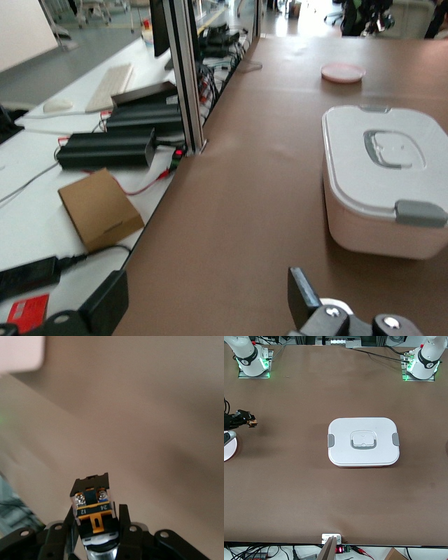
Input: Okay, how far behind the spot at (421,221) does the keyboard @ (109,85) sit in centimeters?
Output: Around 78.1 cm.
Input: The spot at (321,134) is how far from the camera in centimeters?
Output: Around 82.2 cm.
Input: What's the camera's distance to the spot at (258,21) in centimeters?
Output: Around 156.5 cm.
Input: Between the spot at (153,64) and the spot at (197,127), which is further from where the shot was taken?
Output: The spot at (153,64).
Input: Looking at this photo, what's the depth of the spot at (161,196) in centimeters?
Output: Around 65.0 cm.
